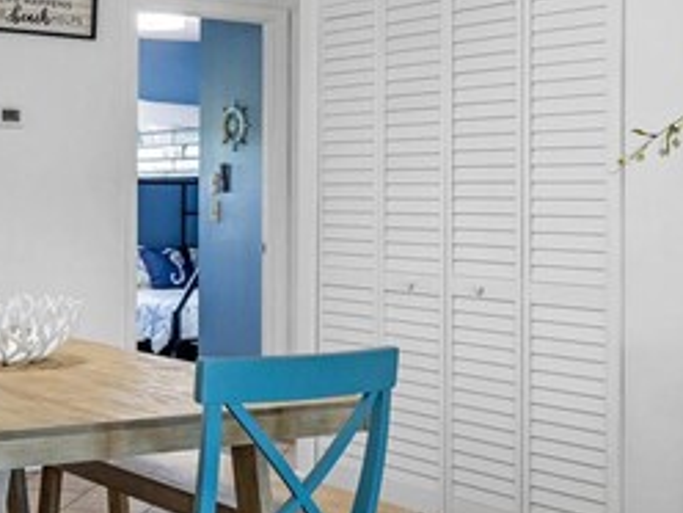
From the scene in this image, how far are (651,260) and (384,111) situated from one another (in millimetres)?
1282

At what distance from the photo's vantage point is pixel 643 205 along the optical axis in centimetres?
370

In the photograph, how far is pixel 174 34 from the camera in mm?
9051

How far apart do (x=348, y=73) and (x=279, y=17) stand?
1287 mm

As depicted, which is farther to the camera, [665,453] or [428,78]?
[428,78]

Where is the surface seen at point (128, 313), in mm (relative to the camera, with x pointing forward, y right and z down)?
(5503, -942, 248)

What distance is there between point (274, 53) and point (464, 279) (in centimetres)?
204

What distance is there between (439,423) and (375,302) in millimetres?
524

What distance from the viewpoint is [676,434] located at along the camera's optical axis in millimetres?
3637

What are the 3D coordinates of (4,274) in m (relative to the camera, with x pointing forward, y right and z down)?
(5.15, -1.40, 0.07)

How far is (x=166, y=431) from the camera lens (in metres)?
2.22

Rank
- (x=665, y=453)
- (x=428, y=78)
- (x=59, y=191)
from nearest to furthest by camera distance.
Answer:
(x=665, y=453), (x=428, y=78), (x=59, y=191)

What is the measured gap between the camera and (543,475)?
159 inches

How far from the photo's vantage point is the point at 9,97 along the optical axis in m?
5.14

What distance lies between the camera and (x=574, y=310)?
3.93 metres

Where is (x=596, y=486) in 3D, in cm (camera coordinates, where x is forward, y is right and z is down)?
(387, 77, 69)

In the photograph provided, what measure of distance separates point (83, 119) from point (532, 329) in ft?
7.54

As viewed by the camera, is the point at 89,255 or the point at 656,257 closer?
the point at 656,257

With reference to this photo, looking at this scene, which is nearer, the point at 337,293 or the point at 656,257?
the point at 656,257

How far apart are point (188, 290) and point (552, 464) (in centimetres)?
409

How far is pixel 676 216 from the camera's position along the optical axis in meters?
3.62

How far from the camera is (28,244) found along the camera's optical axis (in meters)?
5.21

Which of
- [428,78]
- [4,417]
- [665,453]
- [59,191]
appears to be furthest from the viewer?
[59,191]
